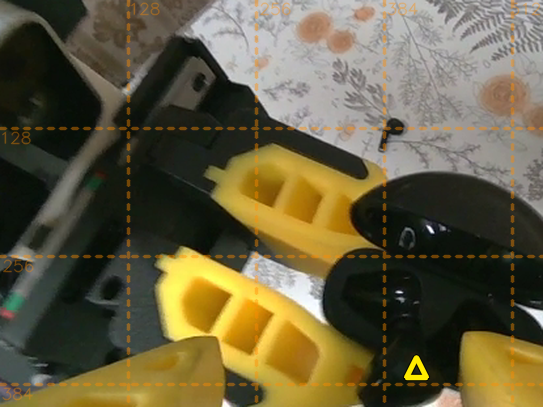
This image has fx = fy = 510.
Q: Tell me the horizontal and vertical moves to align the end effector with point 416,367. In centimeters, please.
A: 1.4 right, then 0.2 down
